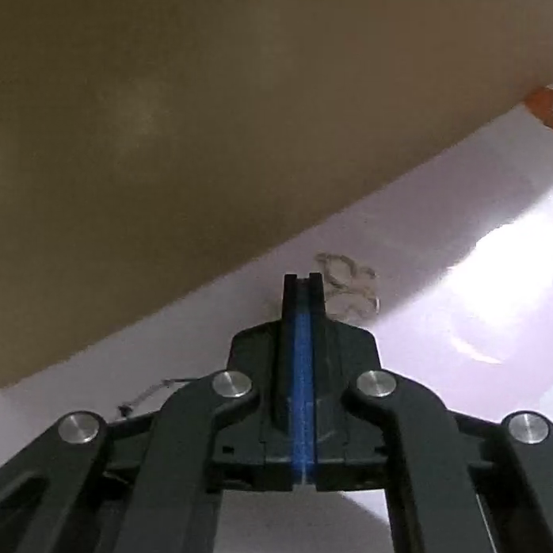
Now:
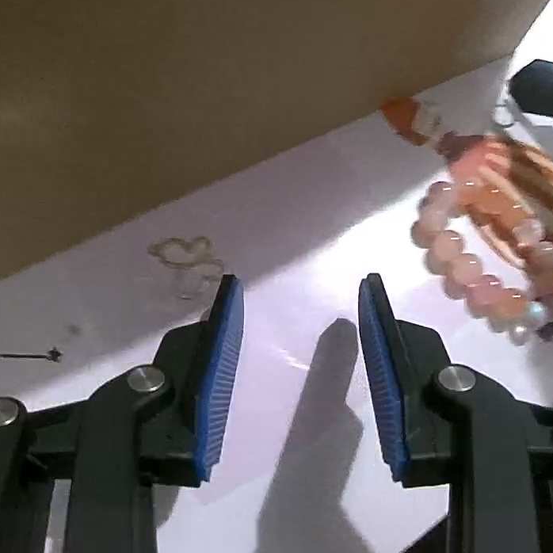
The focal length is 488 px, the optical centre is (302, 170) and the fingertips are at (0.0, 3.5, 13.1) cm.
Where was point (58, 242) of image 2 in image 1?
[219, 264]
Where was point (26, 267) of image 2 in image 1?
[191, 292]
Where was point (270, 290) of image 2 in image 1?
[447, 287]
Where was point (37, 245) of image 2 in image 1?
[192, 269]
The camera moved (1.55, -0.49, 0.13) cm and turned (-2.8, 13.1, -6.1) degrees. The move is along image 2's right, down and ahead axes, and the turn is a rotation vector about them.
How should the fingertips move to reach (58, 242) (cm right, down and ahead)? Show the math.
Match in image 1: (219, 264)
Lens distortion: too large to triangulate
Depth by eye ~ 12.1 cm
Right of the camera ~ -6.7 cm
Down from the camera ~ 2.0 cm
Offset = (right, down, depth) - fingertips = (-6.7, 2.0, 12.1) - (0.0, 3.5, 13.1) = (-6.7, -1.5, -1.0) cm
Between the fingers? no
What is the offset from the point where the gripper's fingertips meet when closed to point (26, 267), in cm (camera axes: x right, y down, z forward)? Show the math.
Match in image 1: (191, 292)
Lens distortion: too large to triangulate
Depth by eye ~ 12.1 cm
Right of the camera ~ -7.9 cm
Down from the camera ~ 2.8 cm
Offset = (right, down, depth) - fingertips = (-7.9, 2.8, 12.1) - (0.0, 3.5, 13.1) = (-7.9, -0.7, -1.0) cm
Between the fingers? no
